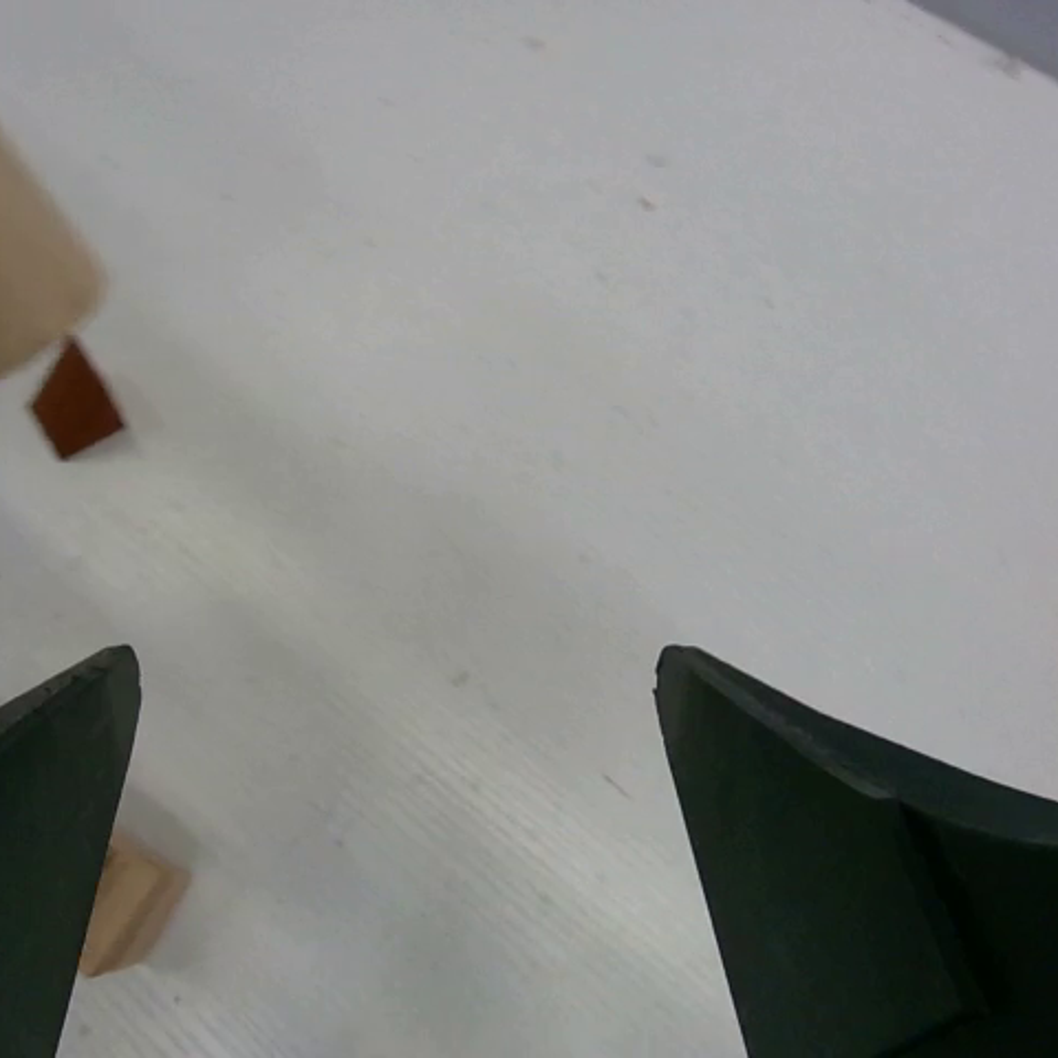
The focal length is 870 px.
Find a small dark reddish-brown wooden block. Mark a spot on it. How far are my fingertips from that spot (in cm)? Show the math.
Where the fingertips would meet: at (403, 647), depth ≈ 14.9 cm
Small dark reddish-brown wooden block: at (73, 406), depth ≈ 31.6 cm
Forward = object depth - fingertip depth = 31.6 - 14.9 = 16.7 cm
Right of the fingertips ≈ -12.2 cm
Down from the fingertips ≈ -6.8 cm
Distance = √(forward² + right² + down²) = √(16.7² + (-12.2)² + (-6.8)²) = 21.8 cm
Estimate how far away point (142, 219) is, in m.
0.351
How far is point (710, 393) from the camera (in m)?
0.332
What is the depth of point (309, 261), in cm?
34.7
